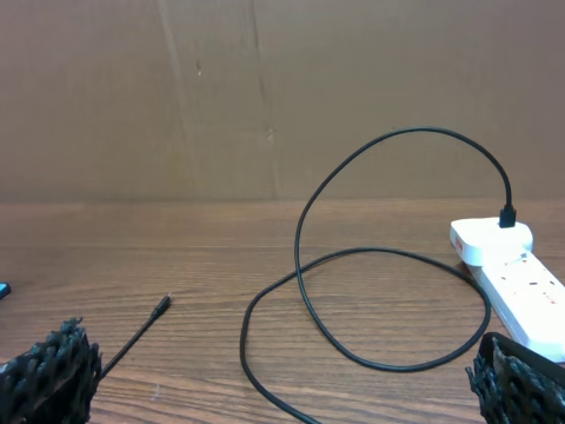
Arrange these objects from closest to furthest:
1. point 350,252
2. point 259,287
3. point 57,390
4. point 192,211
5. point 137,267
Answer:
point 57,390
point 259,287
point 350,252
point 137,267
point 192,211

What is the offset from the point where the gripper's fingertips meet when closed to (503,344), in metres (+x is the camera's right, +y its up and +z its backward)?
(0.047, 0.005, 0.010)

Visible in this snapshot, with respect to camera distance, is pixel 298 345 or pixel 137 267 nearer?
pixel 298 345

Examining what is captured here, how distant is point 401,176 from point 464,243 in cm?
23.0

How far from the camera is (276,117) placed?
1.975 ft

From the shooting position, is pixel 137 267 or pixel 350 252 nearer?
pixel 350 252

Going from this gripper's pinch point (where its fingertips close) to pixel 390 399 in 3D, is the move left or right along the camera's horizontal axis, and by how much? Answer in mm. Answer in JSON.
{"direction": "right", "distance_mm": 80}

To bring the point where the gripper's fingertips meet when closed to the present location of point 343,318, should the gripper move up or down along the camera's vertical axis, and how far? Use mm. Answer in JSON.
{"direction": "down", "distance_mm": 70}

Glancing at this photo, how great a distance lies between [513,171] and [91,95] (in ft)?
2.278

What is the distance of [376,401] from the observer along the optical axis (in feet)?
0.951

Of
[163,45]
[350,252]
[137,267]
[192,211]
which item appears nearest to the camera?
[350,252]

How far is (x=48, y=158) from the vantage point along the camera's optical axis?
742 millimetres

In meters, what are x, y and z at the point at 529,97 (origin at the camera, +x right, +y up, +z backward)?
(0.337, 0.157, -0.509)

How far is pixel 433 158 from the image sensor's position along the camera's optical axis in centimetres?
57.6

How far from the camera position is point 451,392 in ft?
0.940

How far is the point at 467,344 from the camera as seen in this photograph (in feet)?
1.059

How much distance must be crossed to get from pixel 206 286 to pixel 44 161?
0.510 m

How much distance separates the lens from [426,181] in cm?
59.5

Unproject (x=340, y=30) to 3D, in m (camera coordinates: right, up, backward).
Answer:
(0.081, 0.252, -0.524)

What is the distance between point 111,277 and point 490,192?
559 mm

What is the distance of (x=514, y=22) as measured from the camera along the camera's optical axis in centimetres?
47.5

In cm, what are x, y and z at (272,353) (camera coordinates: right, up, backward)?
(-0.9, -12.8, -34.6)

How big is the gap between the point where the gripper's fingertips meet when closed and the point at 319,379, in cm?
24.3

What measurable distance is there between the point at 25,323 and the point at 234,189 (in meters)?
0.358

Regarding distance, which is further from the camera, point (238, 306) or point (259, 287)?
point (259, 287)

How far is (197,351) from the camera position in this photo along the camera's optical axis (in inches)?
14.16

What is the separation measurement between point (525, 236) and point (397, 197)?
256 millimetres
